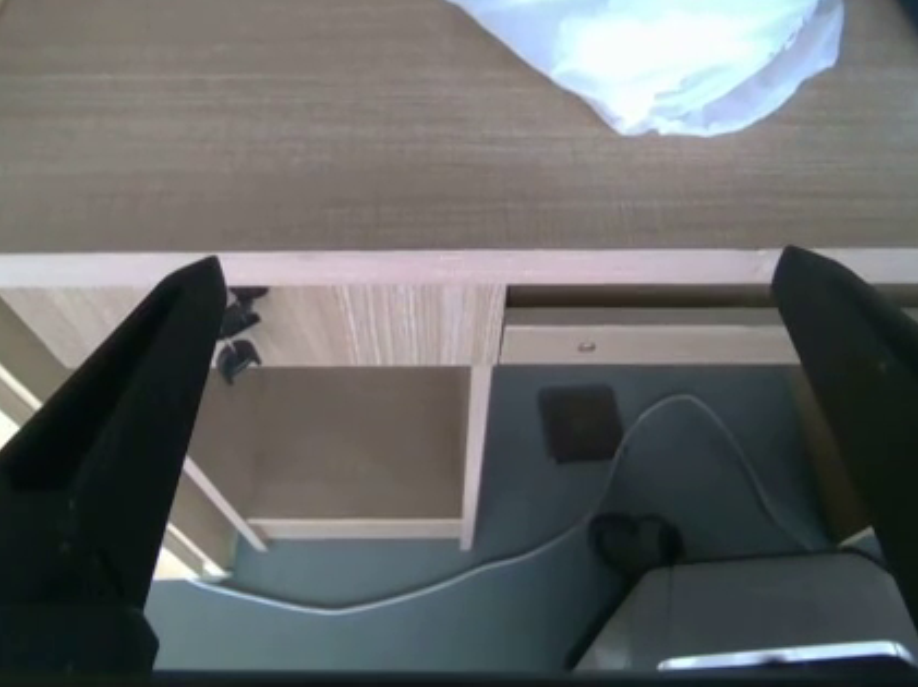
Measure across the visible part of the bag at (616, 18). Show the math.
Real size ≈ 20.9 cm
Edge pixels: (474, 18), (842, 18)
Size in pixels = 842 - 474 = 368 px
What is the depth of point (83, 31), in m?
0.446
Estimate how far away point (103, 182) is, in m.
0.379
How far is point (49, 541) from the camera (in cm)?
7.5
